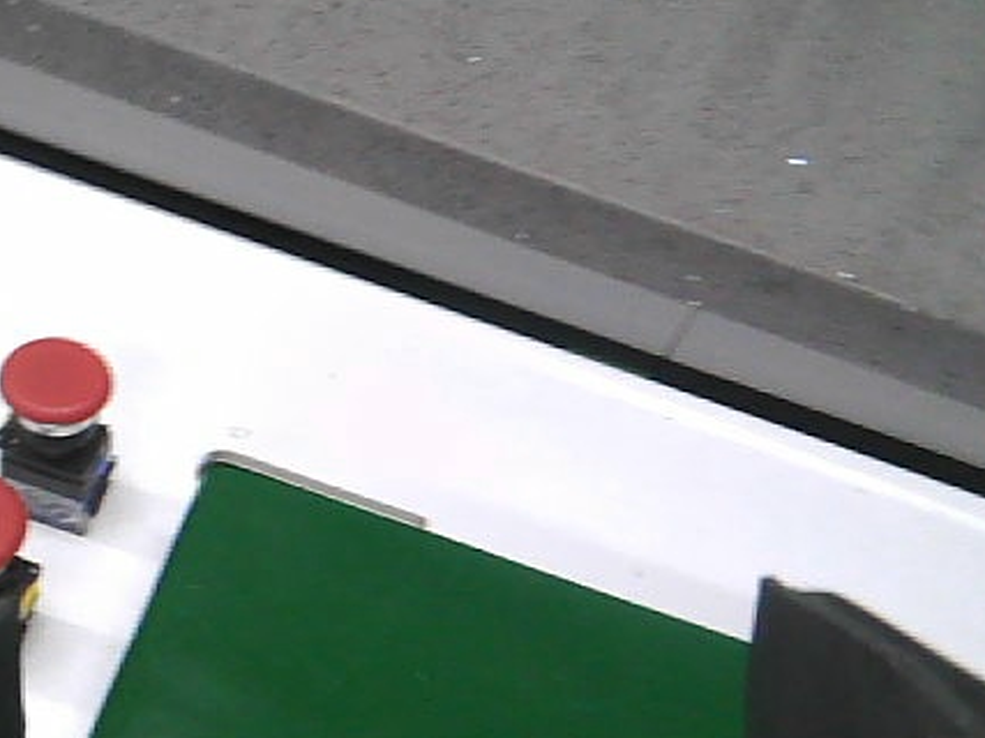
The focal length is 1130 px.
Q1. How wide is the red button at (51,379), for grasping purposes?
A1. 3.6 cm, roughly.

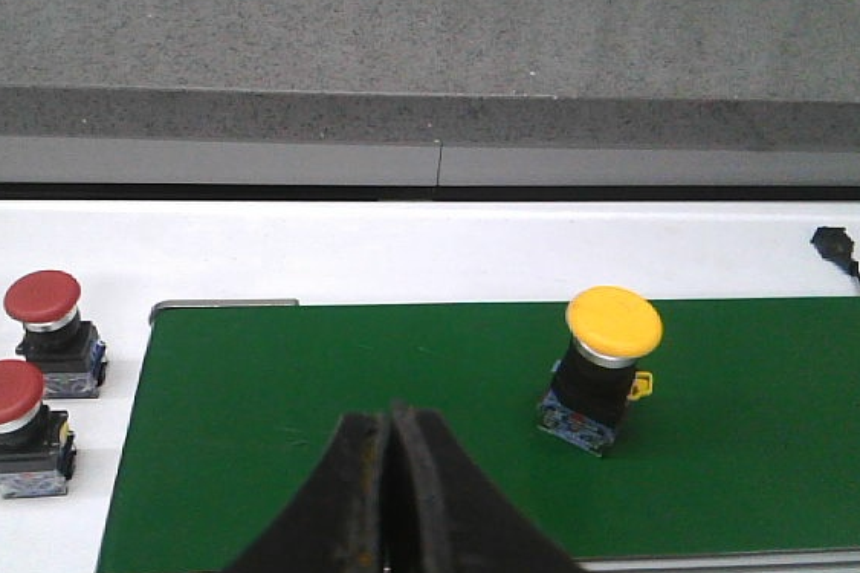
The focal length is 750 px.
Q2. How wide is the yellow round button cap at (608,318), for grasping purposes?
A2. 3.8 cm, roughly.

